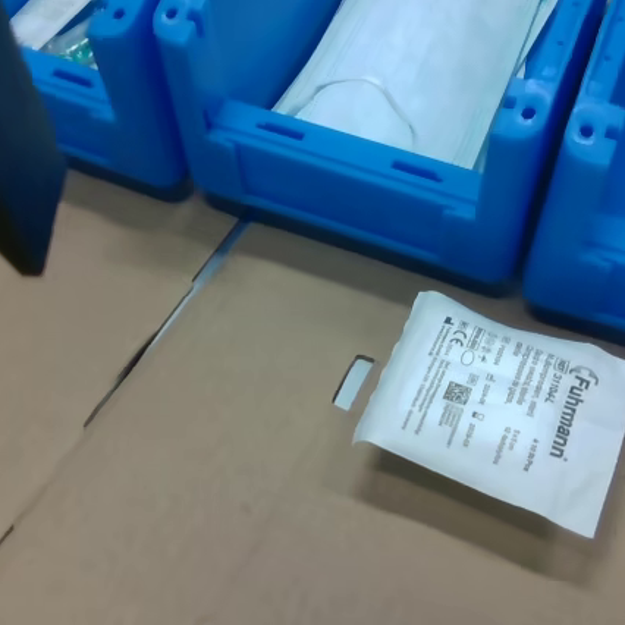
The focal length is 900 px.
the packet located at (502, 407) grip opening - 9 cm
